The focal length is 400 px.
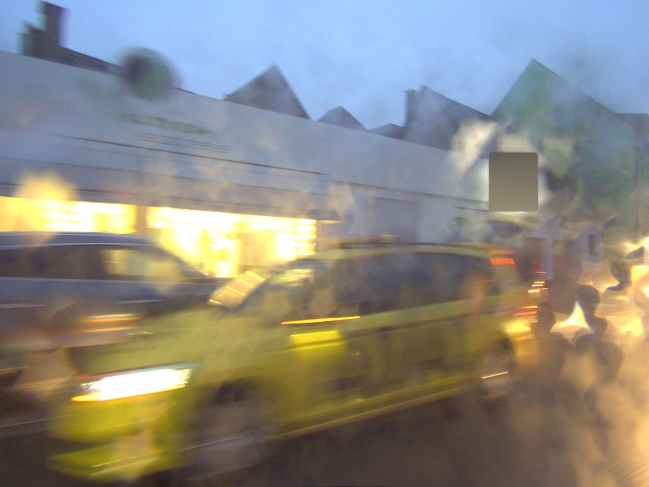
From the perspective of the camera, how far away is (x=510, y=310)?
165 inches

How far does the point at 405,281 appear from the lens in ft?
12.3

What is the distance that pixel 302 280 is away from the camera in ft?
10.3

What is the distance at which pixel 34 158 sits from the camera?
23.0 ft

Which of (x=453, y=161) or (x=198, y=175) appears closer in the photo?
(x=198, y=175)

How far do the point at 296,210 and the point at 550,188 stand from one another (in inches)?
271

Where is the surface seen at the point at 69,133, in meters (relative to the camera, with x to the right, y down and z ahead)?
(-4.89, -2.03, 8.01)

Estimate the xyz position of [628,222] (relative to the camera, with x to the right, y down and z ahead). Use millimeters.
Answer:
(16761, -1098, 21019)

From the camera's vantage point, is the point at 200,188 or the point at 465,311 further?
the point at 200,188

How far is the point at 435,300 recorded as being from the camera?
375 cm

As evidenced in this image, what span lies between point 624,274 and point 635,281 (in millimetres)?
753

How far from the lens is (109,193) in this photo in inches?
292

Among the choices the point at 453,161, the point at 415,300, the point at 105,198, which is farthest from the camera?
the point at 453,161

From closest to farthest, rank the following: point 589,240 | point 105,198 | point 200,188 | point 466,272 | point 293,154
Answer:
point 466,272, point 105,198, point 200,188, point 293,154, point 589,240

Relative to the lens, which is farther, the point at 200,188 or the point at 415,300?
the point at 200,188

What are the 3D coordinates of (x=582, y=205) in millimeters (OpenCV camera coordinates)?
(6698, -944, 9980)

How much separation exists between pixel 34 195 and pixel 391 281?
6419mm

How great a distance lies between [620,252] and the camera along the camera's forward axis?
69.5 feet

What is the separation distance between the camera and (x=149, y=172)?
7837 millimetres

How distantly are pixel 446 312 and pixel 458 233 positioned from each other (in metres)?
0.85

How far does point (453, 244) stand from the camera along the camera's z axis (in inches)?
160

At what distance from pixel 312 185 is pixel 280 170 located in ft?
2.78

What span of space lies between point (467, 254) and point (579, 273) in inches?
746
